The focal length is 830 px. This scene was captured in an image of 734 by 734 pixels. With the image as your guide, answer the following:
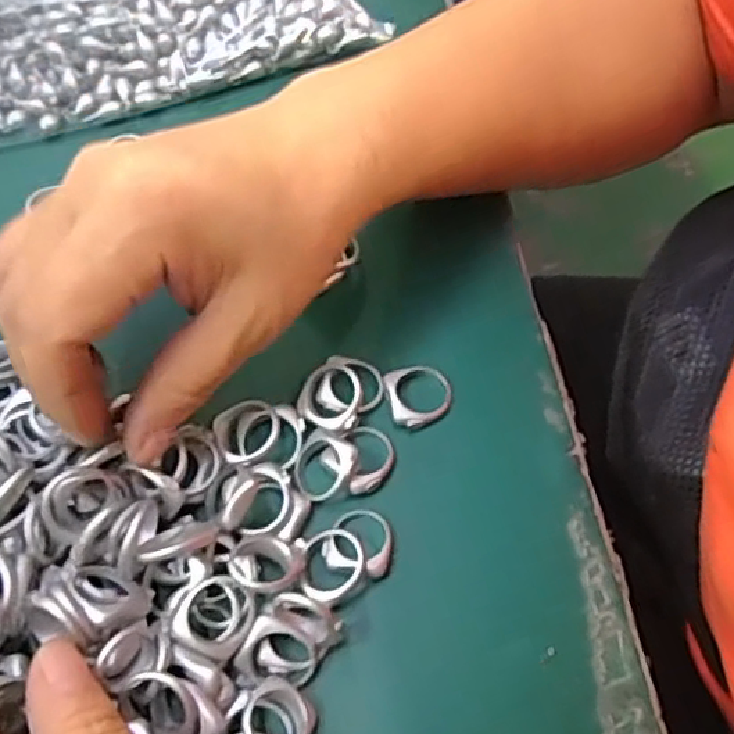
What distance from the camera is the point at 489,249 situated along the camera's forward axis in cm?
31.5

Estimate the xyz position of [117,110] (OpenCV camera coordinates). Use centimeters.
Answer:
(-10.2, -10.5, 35.1)

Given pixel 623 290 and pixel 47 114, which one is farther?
pixel 623 290

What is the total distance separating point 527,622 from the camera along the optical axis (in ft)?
0.815

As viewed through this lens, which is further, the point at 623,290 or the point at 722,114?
the point at 623,290

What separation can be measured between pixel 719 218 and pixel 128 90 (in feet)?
0.862

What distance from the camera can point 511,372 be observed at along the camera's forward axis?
0.944 ft

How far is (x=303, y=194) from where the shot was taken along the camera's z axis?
23.7 cm

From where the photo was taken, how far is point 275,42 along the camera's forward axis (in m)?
0.352

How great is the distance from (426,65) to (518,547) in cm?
15.7

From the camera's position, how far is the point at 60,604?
0.231 meters

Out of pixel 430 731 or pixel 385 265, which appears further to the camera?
pixel 385 265

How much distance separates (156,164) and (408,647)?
6.09 inches

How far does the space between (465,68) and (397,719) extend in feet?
0.660

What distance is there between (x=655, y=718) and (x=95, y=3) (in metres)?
0.347

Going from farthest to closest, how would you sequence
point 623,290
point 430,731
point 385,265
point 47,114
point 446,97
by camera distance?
point 623,290 → point 47,114 → point 385,265 → point 446,97 → point 430,731

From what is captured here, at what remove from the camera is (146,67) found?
0.355 m

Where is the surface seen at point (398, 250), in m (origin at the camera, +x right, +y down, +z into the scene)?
(0.012, -0.044, 0.317)

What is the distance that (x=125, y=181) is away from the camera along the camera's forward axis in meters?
0.216

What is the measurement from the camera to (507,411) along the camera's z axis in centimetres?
28.2

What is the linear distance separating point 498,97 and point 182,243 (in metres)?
0.119

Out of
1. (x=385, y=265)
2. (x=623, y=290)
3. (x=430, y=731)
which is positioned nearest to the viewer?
(x=430, y=731)

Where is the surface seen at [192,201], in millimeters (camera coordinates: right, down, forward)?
(-45, -42, 219)
